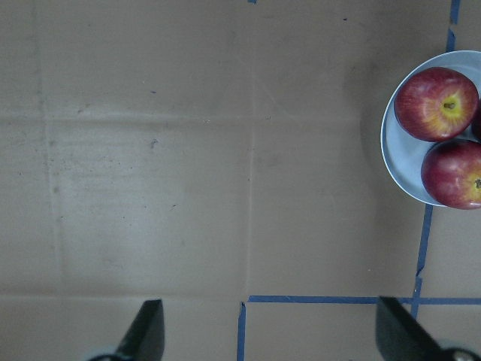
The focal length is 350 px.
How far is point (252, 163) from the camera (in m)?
0.435
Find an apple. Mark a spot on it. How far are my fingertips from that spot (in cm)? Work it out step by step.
Where the fingertips would meet: pixel (267, 307), depth ~ 16.0 cm
Apple: pixel (437, 101), depth ~ 35.2 cm
Ahead = object depth - fingertip depth = 35.2 - 16.0 = 19.2 cm
Right of the fingertips ~ 18.6 cm
Down from the fingertips ~ -13.9 cm
Distance = sqrt(ahead**2 + right**2 + down**2) = sqrt(19.2**2 + 18.6**2 + (-13.9)**2) = 30.1 cm
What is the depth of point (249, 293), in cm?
47.2
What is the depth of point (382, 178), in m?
0.441
